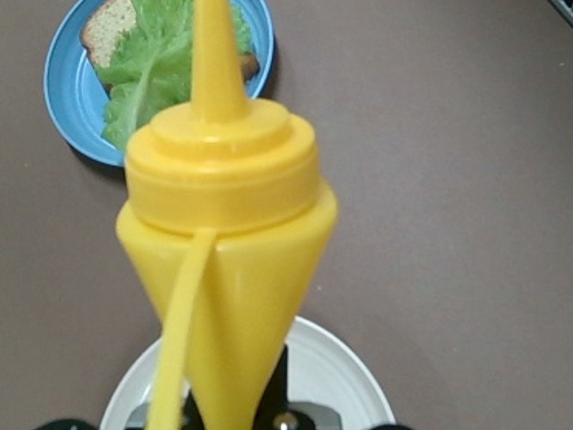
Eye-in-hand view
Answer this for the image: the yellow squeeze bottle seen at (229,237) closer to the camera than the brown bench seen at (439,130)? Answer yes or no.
yes

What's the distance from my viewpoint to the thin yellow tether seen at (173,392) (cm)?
9.2

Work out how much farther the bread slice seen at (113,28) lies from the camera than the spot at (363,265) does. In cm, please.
6.7

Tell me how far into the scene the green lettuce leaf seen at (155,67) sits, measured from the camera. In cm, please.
44.7

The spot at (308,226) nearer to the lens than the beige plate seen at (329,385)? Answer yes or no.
yes

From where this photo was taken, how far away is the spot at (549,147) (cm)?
42.3

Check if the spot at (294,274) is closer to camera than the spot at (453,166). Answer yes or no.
yes

